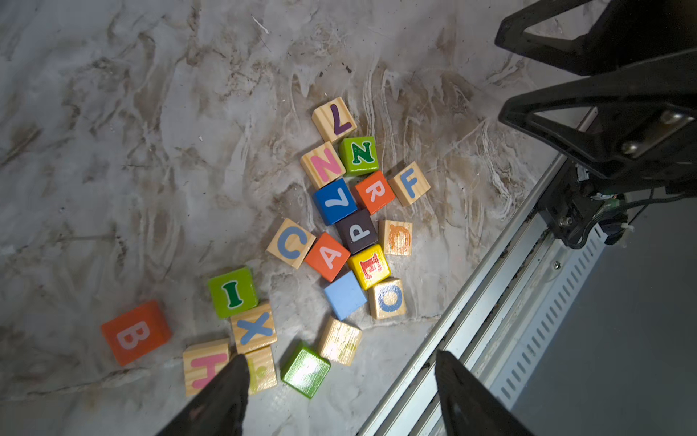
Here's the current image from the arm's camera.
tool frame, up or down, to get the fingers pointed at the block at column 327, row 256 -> To aim directly at the block at column 327, row 256, the end effector must shift, in its own frame, down.
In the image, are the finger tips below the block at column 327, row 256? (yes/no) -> Yes.
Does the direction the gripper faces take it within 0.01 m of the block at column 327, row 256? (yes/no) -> No.
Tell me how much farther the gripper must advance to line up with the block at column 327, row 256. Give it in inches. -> To be level with the block at column 327, row 256, the gripper must still advance 4 in.
